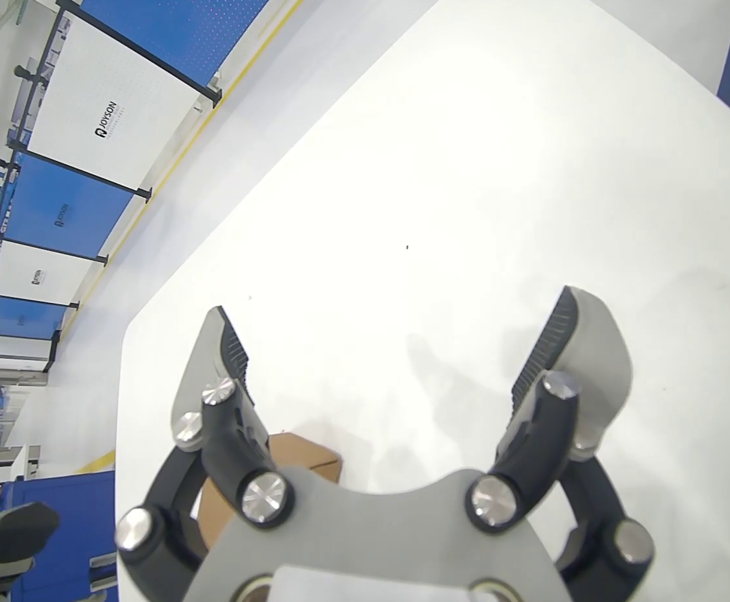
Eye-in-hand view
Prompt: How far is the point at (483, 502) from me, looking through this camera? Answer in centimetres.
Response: 5.6

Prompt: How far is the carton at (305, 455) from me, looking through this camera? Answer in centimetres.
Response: 28.5

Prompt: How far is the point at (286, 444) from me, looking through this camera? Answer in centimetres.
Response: 30.4

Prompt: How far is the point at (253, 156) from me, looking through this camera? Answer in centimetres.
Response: 217.5

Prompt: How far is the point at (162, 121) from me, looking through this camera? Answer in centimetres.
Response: 296.8

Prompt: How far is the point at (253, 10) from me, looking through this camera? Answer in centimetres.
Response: 228.5

